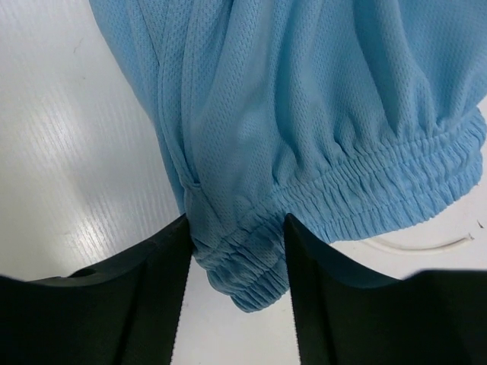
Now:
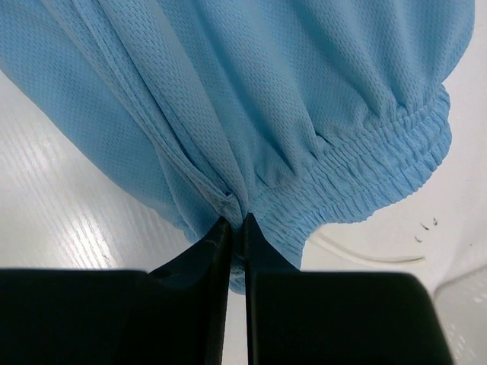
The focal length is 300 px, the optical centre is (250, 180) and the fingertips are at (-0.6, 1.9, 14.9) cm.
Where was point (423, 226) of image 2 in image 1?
[479, 224]
